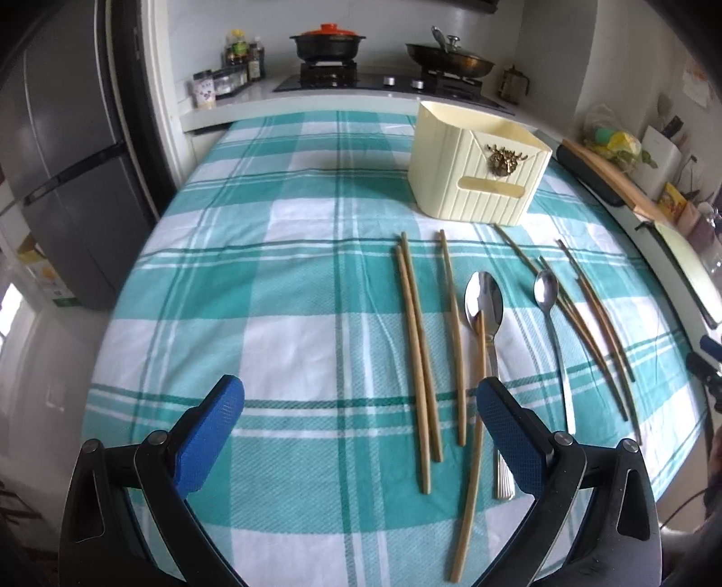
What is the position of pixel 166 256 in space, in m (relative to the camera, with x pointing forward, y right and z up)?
(0.275, -0.231, 0.051)

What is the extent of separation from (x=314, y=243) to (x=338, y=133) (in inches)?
13.99

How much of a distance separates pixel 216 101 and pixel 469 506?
3.215 ft

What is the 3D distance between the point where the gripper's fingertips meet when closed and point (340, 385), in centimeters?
7.9

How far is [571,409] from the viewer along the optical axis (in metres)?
0.187

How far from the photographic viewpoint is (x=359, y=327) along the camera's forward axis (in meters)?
0.235

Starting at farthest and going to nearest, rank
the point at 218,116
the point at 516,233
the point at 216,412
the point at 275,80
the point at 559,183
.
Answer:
the point at 275,80 → the point at 218,116 → the point at 559,183 → the point at 516,233 → the point at 216,412

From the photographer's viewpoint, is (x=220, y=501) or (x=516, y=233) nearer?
(x=220, y=501)

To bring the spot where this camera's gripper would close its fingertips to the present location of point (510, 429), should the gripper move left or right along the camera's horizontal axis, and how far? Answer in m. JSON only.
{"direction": "right", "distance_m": 0.053}

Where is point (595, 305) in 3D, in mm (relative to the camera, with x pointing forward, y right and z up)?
(262, 304, -8)

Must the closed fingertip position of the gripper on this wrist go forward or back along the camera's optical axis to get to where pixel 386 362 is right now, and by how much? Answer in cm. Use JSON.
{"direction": "forward", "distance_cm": 8.6}

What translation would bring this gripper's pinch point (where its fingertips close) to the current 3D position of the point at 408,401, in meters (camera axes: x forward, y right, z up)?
(0.067, 0.037, -0.042)

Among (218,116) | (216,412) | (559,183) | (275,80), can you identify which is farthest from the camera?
(275,80)

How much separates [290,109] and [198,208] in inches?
16.56

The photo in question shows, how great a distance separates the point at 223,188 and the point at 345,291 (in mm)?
277

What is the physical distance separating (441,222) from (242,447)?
0.321 metres

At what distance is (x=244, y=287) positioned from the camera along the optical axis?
25.4 cm

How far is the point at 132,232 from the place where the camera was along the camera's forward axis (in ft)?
2.319

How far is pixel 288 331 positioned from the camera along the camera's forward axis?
22.8 cm

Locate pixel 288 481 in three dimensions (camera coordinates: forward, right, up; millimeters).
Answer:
(155, -47, -123)

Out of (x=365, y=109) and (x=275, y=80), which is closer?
(x=365, y=109)

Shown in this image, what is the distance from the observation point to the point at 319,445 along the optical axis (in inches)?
6.84

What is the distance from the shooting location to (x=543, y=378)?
20.7 cm

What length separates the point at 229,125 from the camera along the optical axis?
0.578 meters

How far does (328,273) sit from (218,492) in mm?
216

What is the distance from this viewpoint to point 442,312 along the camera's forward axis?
0.249 m
